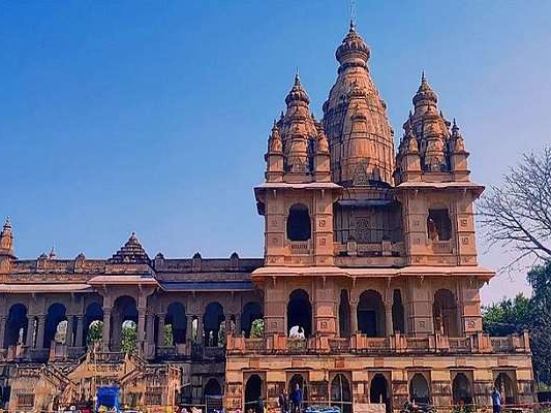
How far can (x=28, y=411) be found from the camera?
28.1 m

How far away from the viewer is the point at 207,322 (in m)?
37.8

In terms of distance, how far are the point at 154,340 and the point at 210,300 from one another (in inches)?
148

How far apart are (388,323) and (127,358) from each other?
12260 millimetres

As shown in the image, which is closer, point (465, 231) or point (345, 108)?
point (465, 231)

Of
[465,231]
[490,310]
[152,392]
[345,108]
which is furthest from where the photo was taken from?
[490,310]

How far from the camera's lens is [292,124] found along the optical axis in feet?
123

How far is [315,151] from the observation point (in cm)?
3520

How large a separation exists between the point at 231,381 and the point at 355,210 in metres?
12.6

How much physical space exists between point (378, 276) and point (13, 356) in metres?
18.2

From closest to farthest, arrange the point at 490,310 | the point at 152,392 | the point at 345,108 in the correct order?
1. the point at 152,392
2. the point at 345,108
3. the point at 490,310

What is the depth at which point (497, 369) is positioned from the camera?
2885cm

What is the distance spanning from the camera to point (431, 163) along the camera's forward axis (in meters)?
34.7

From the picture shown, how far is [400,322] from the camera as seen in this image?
116ft

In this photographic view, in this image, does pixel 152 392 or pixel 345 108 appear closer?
pixel 152 392

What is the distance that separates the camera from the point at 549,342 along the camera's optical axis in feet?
134

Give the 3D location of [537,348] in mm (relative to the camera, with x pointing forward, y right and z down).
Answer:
(41300, 16331, 8877)

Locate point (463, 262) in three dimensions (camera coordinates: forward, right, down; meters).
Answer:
(32.60, 9.24, 2.77)

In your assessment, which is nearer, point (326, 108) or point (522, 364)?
point (522, 364)

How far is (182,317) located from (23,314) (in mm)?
8970

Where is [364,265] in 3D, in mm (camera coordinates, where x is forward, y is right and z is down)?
(33179, 4423, 2955)

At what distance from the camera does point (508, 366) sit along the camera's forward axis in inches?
1135

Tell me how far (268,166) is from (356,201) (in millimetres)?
5473
